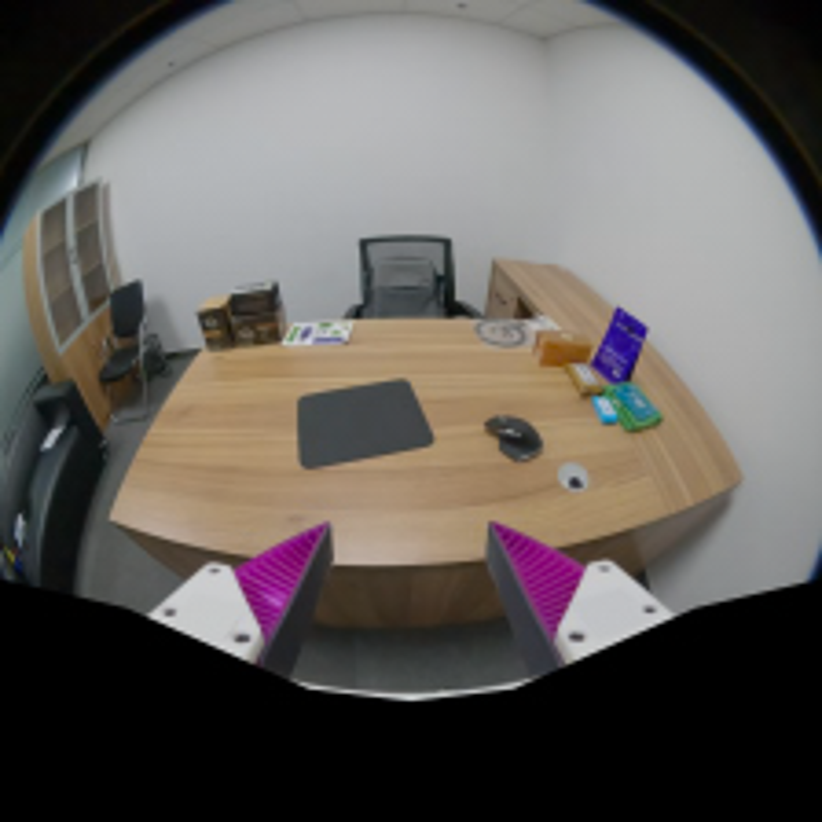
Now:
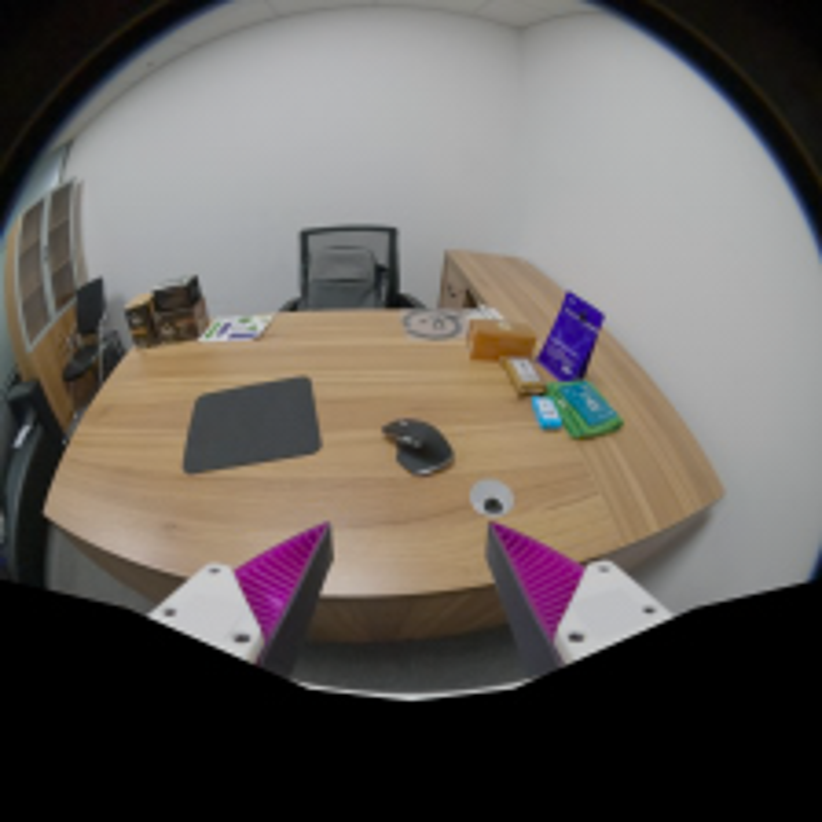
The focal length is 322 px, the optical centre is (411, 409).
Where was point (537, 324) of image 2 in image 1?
[588, 333]
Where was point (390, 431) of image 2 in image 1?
[491, 425]
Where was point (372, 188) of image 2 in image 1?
[418, 198]
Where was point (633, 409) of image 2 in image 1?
[669, 406]
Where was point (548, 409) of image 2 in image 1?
[606, 406]
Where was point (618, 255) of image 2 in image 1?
[651, 267]
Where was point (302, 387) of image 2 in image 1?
[403, 389]
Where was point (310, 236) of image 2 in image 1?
[368, 245]
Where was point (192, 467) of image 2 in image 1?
[310, 463]
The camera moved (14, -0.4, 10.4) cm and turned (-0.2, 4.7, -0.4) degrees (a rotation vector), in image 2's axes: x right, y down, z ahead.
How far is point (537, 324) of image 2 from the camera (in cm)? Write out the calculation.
Match in image 1: (588, 333)
Lens distortion: too large to triangulate
Depth: about 93.2 cm
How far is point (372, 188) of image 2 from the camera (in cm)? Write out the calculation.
Match in image 1: (418, 198)
Lens distortion: too large to triangulate
Depth: about 149.5 cm
